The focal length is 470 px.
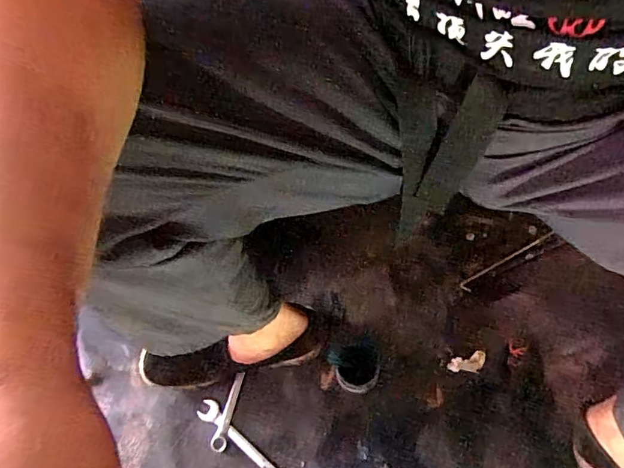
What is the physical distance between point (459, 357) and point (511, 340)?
0.273 ft

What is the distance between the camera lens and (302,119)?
371 mm

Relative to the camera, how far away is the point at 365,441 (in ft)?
2.064

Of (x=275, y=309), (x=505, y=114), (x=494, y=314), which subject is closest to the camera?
(x=505, y=114)

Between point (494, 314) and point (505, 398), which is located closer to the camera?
point (505, 398)

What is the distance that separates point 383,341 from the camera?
69.0 cm

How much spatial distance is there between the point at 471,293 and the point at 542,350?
127 mm

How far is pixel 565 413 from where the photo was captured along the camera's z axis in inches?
23.64

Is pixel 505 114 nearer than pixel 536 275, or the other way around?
pixel 505 114

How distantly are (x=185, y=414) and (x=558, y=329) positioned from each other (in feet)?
1.801

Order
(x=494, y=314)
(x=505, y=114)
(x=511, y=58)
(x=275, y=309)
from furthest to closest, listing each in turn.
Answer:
(x=494, y=314) > (x=275, y=309) > (x=505, y=114) > (x=511, y=58)

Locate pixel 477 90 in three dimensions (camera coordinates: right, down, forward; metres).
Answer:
(0.111, -0.096, 0.312)

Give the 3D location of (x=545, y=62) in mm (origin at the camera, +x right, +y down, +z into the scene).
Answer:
(143, -105, 281)

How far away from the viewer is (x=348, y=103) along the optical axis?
381 millimetres

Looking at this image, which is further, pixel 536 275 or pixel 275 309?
pixel 536 275

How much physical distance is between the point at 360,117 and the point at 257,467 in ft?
1.641

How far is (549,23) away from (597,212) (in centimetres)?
15.2

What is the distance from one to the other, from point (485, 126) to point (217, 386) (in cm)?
53.4

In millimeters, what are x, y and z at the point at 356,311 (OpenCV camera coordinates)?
(67, 116, 705)

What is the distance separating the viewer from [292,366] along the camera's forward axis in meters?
0.687

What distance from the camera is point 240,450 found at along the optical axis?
0.650 metres

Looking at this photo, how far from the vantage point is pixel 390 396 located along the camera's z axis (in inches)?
25.89

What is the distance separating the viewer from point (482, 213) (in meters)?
0.745
